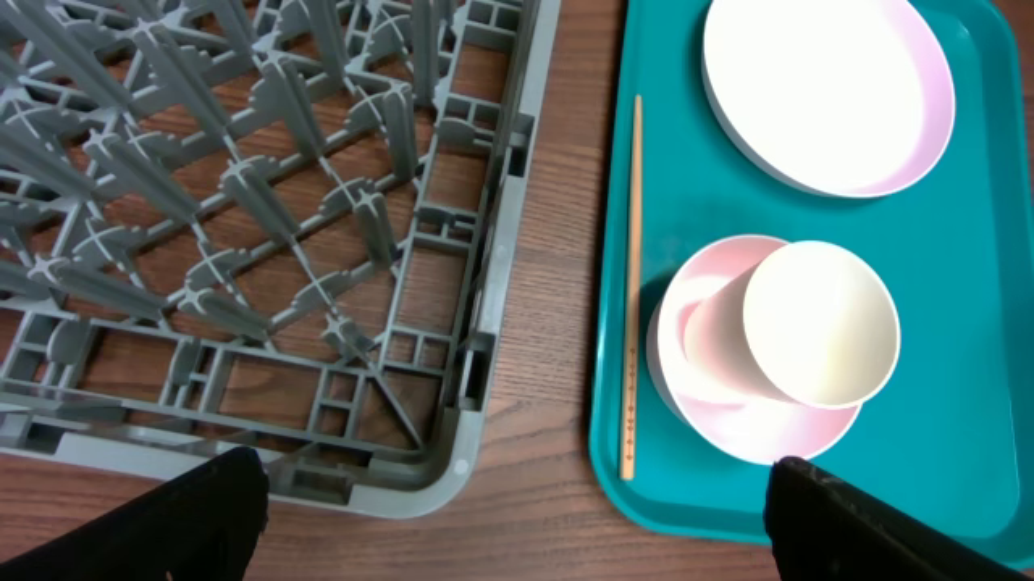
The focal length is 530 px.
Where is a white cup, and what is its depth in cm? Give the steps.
Pixel: (792, 339)
Endpoints: (791, 244), (791, 401)
Size in pixels = 401 - 244 = 157 px
Actual size ~ 7.1 cm
Depth = focal length * actual size / size in pixels = 530 * 7.1 / 157 = 24.0 cm
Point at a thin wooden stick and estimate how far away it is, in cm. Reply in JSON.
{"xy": [630, 389], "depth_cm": 30.1}
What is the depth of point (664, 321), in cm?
27.4
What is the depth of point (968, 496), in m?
0.32
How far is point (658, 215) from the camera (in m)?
0.33
